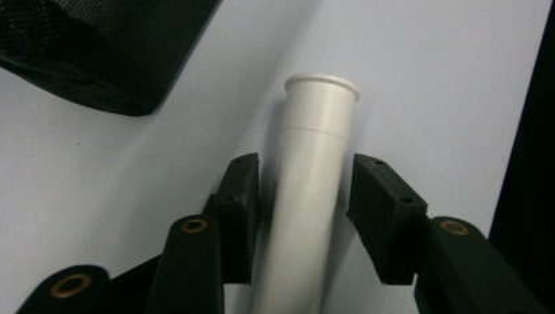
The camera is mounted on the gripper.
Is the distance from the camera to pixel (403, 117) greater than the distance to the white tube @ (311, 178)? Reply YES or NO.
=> YES
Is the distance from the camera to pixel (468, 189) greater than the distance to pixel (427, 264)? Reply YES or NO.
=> YES
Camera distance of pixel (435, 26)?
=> 129 millimeters
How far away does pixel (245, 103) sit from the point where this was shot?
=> 119 millimeters
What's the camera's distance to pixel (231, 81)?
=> 120 millimeters
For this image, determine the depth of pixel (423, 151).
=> 120 millimeters
